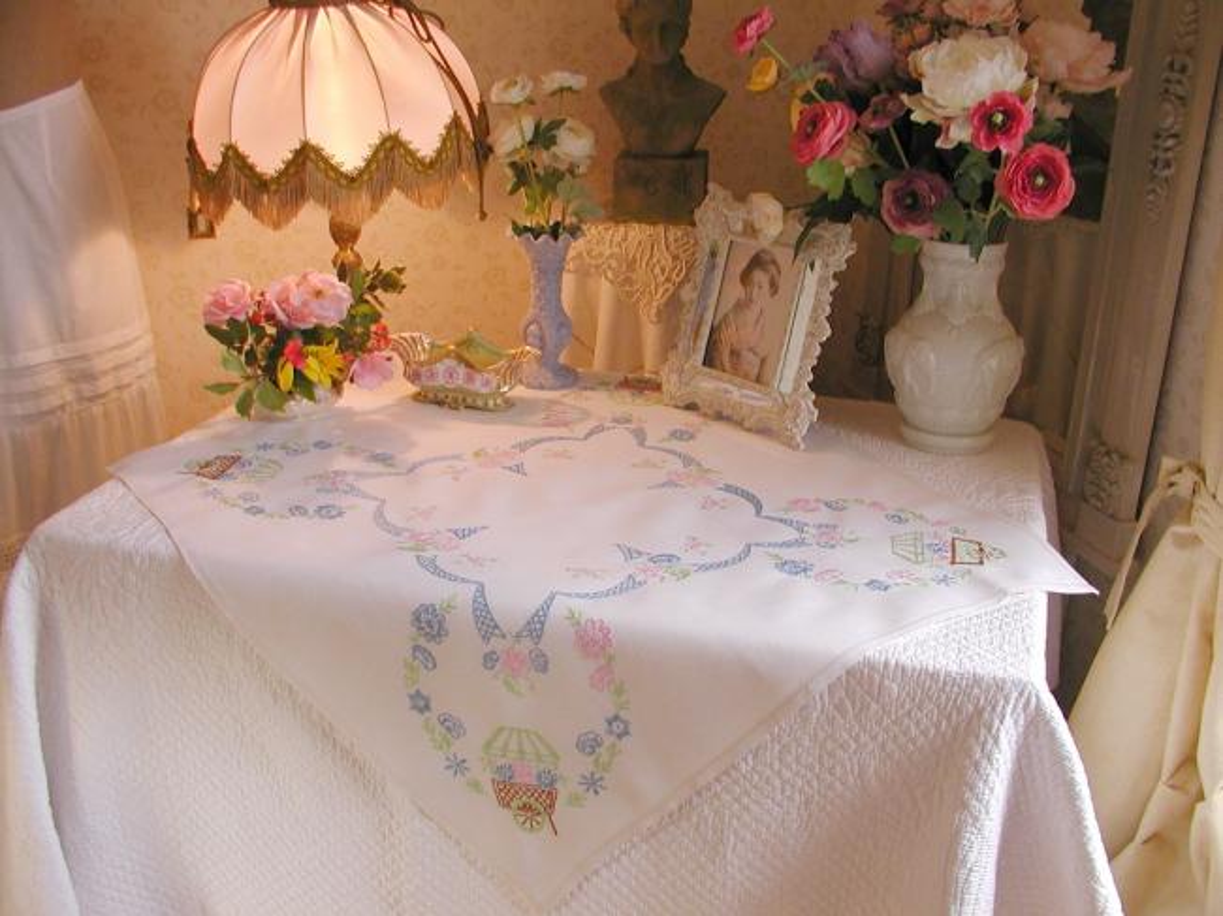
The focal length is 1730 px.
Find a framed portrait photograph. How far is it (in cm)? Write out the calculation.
Pixel: (755, 318)
Opposite edges: (742, 424), (755, 207)
Apparent size = √((755 − 742)² + (424 − 207)²) = 217 px
Actual size ≈ 26.9 cm
Depth = focal length × actual size ÷ apparent size = 1730 × 26.9 ÷ 217 = 214.5 cm
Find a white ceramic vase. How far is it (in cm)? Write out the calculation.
Pixel: (954, 352)
Opposite edges: (945, 452), (964, 245)
Apparent size = √((964 − 945)² + (452 − 245)²) = 208 px
Actual size ≈ 25.0 cm
Depth = focal length × actual size ÷ apparent size = 1730 × 25.0 ÷ 208 = 207.9 cm
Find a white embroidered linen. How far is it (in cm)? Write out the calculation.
Pixel: (561, 595)
Opposite edges: (185, 557), (1080, 587)
Apparent size = √((1080 − 185)² + (587 − 557)²) = 896 px
Actual size ≈ 93.3 cm
Depth = focal length × actual size ÷ apparent size = 1730 × 93.3 ÷ 896 = 180.1 cm
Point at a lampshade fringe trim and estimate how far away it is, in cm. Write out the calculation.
Pixel: (333, 179)
Opposite edges: (190, 198), (476, 164)
Apparent size = √((476 − 190)² + (198 − 164)²) = 288 px
Actual size ≈ 36.0 cm
Depth = focal length × actual size ÷ apparent size = 1730 × 36.0 ÷ 288 = 216.2 cm
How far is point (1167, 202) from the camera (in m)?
2.011
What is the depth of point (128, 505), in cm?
193.7
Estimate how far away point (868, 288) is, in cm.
252.7
